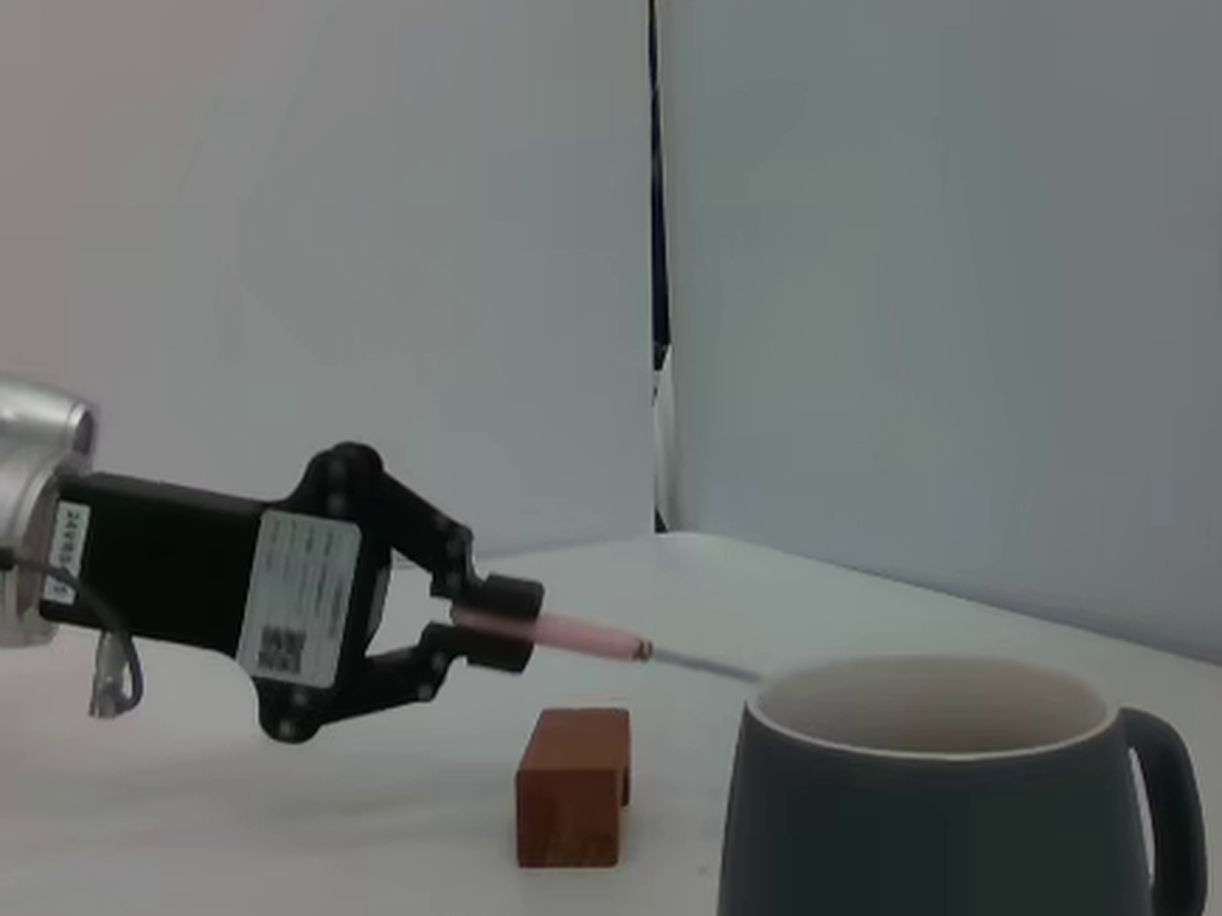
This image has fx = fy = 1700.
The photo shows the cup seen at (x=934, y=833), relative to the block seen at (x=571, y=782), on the right.
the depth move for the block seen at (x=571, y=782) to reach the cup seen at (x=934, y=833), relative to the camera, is closer
